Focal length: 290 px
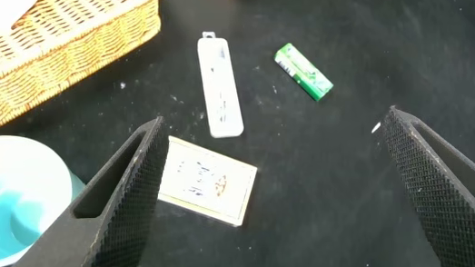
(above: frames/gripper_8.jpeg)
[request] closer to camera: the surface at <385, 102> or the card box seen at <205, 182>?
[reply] The card box seen at <205, 182>
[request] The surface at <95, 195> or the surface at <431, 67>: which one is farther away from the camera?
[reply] The surface at <431, 67>
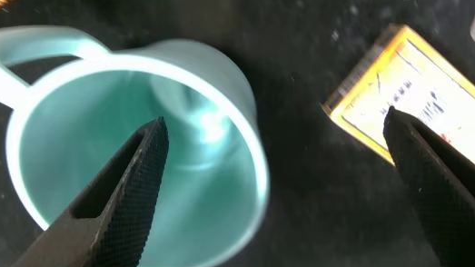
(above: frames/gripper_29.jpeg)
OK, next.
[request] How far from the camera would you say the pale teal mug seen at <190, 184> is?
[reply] About 162 millimeters
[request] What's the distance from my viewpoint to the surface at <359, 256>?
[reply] About 221 millimeters
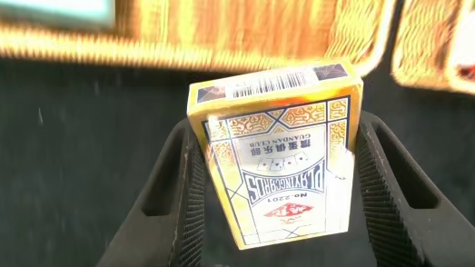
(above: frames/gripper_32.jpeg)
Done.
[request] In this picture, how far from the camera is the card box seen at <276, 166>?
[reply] About 109 millimeters
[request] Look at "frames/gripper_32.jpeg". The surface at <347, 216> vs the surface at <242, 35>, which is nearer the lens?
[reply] The surface at <347, 216>
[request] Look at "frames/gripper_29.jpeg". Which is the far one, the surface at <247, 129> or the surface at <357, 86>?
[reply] The surface at <357, 86>
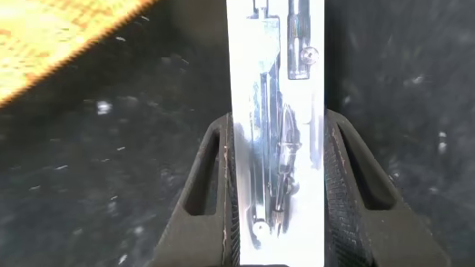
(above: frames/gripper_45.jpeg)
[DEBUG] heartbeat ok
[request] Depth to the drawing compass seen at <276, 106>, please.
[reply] About 108 millimeters
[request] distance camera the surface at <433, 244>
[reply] About 66 millimeters
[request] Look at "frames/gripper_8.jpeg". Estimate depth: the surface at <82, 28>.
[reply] About 263 millimeters
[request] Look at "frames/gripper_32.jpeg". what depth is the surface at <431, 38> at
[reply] About 272 millimeters
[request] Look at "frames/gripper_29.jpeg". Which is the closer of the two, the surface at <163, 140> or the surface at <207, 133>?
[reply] The surface at <163, 140>
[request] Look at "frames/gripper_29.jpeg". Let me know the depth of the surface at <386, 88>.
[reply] About 155 millimeters
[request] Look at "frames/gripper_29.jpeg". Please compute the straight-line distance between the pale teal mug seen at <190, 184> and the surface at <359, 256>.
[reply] About 149 millimeters
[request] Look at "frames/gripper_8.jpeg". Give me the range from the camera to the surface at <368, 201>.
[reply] About 343 millimeters
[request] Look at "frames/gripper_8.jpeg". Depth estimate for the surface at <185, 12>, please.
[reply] About 379 millimeters
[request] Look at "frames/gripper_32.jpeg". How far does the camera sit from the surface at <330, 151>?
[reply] About 106 millimeters
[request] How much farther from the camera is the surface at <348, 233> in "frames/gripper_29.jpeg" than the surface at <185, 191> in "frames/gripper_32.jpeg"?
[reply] 130 millimeters
